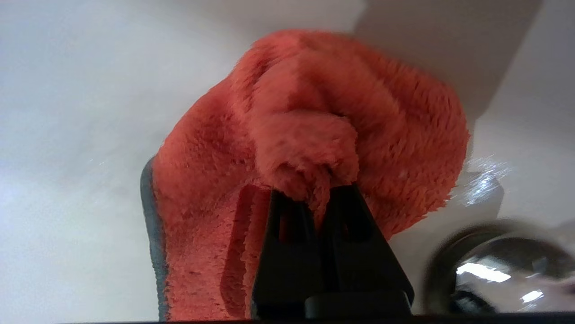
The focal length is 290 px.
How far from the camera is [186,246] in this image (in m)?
0.12

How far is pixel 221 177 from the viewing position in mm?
115

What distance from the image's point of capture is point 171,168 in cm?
11.6

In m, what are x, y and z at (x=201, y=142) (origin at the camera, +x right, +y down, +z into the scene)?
(-0.034, -0.008, 0.112)

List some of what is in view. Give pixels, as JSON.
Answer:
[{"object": "red-orange towel", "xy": [315, 126]}]

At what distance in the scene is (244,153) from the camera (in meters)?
0.11

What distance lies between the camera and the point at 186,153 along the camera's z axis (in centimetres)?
11.3

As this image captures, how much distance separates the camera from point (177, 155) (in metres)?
0.11

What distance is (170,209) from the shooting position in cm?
12.2

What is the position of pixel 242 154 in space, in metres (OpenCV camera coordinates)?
(-0.018, -0.004, 0.113)

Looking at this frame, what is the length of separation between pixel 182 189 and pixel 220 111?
0.04 meters

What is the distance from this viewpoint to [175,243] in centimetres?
12.6

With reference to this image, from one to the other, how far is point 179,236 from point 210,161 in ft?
0.12
